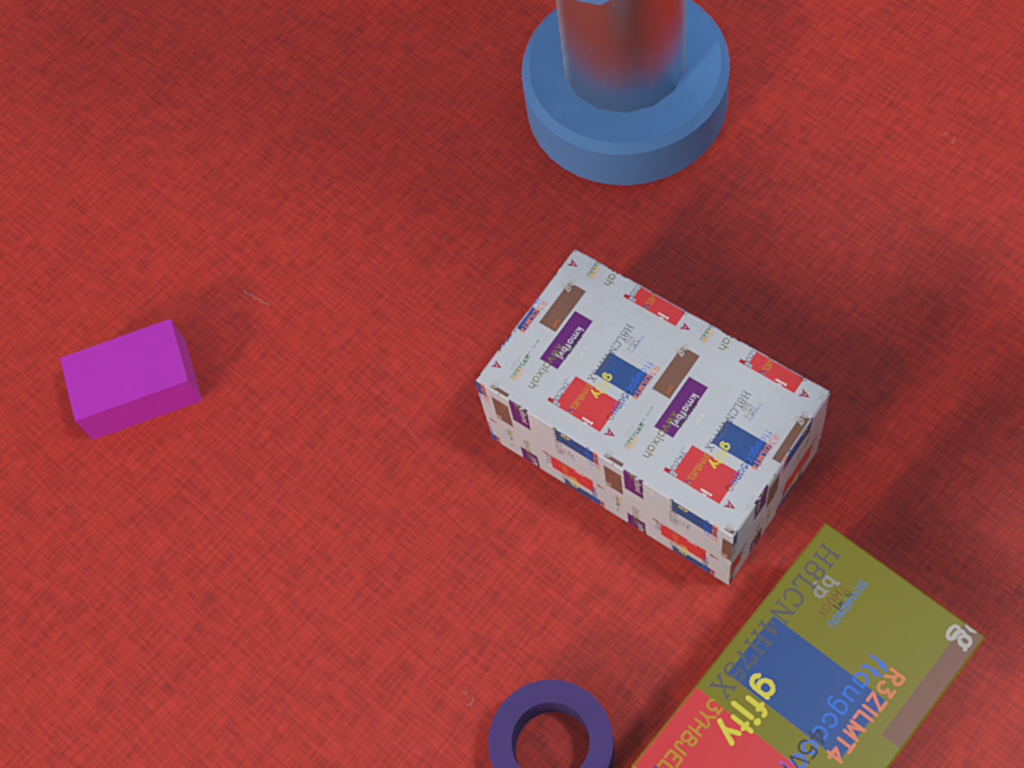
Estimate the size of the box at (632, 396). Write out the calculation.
Actual size ≈ 13.6 cm
Endpoints: (517, 325), (788, 493)
Size in the image = √((788 - 517)² + (493 - 325)²) = 319 px
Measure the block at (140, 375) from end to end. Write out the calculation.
Actual size ≈ 5.8 cm
Endpoints: (70, 401), (189, 358)
Size in the image = √((189 - 70)² + (401 - 358)²) = 127 px
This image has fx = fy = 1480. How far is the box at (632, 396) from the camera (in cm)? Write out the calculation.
Distance = focal length · actual size / size in the image = 1480 · 13.6 / 319 = 63.1 cm
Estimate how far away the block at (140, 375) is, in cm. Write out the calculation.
Distance = focal length · actual size / size in the image = 1480 · 5.8 / 127 = 67.6 cm
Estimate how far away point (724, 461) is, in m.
0.59
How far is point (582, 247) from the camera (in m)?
0.72
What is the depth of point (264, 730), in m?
0.64
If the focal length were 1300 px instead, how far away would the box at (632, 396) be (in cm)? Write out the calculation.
Distance = focal length · actual size / size in the image = 1300 · 13.6 / 319 = 55.4 cm
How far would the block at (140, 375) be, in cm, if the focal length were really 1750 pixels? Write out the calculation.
Distance = focal length · actual size / size in the image = 1750 · 5.8 / 127 = 79.9 cm
